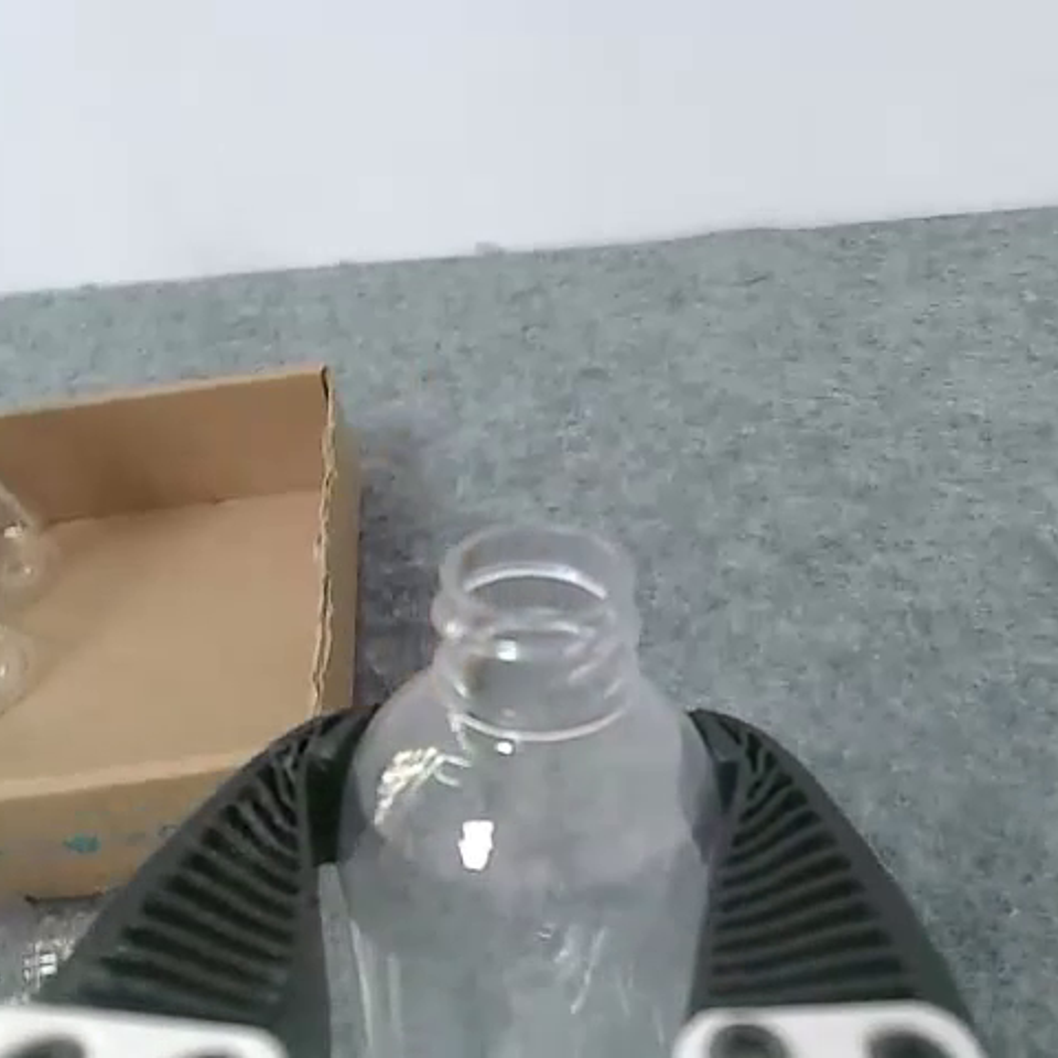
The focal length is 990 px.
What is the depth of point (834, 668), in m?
0.309
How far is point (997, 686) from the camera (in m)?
0.301
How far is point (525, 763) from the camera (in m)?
0.105
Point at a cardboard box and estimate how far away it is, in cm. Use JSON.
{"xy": [197, 505], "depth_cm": 39.1}
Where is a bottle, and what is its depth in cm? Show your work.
Position in the image: (530, 803)
Opposite edges: (344, 792), (715, 792)
Size in the image = 715 - 344 = 371 px
Actual size ~ 4.1 cm
Depth = focal length * actual size / size in the image = 990 * 4.1 / 371 = 10.9 cm
